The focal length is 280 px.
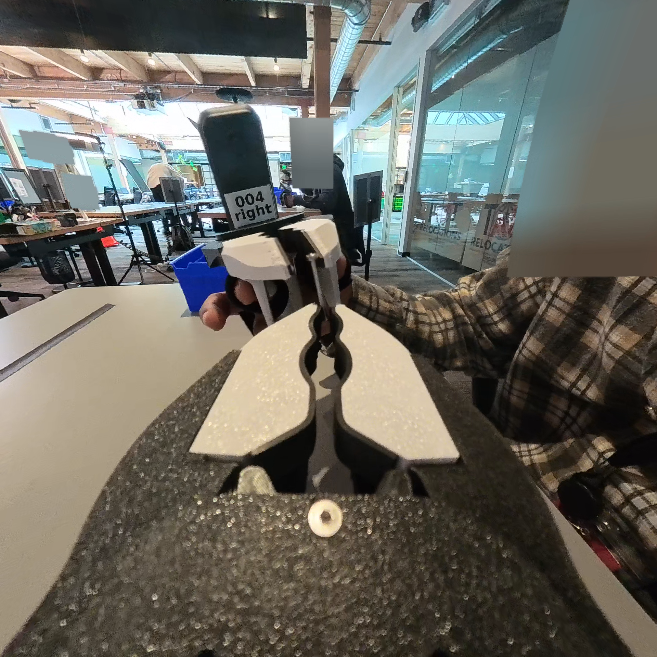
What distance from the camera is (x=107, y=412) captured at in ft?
1.011

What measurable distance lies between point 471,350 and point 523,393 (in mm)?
79

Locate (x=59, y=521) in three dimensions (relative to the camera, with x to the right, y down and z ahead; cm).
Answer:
(-20.1, 14.5, 20.6)

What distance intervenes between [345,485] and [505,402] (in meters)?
0.268

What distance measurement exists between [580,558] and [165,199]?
14.796 feet

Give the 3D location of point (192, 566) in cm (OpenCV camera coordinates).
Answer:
(-2.1, 3.7, 4.3)

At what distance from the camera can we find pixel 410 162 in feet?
12.400

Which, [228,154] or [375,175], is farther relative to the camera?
[375,175]

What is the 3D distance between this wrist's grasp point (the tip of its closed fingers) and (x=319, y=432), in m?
0.181

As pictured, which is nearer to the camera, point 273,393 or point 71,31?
point 273,393

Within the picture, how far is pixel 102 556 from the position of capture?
0.155 feet

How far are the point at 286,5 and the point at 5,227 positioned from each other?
3.624 meters

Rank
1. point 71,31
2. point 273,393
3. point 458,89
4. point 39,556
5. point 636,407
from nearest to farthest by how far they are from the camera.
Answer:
point 273,393, point 39,556, point 636,407, point 458,89, point 71,31

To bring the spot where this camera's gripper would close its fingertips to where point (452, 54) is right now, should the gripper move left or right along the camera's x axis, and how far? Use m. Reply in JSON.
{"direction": "right", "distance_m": 1.293}

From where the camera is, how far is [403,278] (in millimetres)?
3329

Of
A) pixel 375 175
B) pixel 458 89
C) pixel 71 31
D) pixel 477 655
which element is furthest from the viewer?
pixel 71 31

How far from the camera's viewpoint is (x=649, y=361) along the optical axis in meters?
0.218

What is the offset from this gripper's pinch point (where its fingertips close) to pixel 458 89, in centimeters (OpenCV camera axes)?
(132.4, -243.2, 267.3)

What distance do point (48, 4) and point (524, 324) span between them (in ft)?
17.745

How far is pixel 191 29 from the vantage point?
309.0cm

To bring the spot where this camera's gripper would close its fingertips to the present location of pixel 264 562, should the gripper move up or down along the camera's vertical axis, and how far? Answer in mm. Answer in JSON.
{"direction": "down", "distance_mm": 47}

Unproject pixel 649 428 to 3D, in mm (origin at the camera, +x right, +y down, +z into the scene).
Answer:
(285, 89, 244)

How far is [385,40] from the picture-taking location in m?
4.571

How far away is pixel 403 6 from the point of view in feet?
12.391

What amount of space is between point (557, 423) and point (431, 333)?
0.177 m

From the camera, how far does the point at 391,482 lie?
0.190ft
